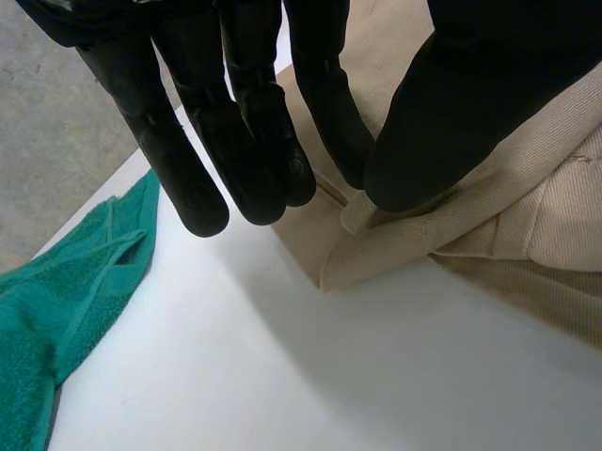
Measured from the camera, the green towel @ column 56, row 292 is 10 in away.
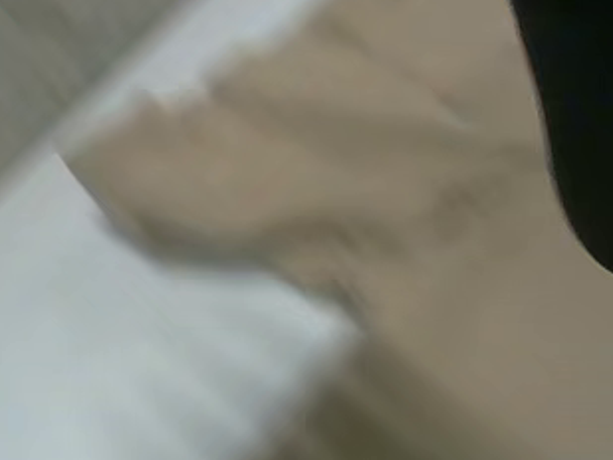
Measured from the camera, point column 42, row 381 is 17 in away.
